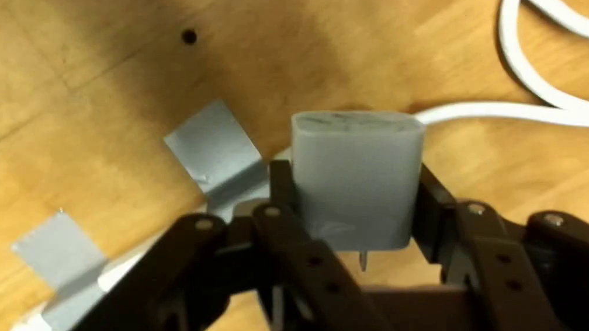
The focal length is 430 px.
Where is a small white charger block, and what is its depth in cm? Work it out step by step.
Location: (357, 147)
Edges: (295, 182), (418, 182)
Size in the image = 418 - 295 = 123 px
Physical size ≈ 4.1 cm
Depth = focal length × physical size / size in the image = 430 × 4.1 / 123 = 14.3 cm
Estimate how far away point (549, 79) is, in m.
0.284
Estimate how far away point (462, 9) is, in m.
0.266
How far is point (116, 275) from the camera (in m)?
0.277
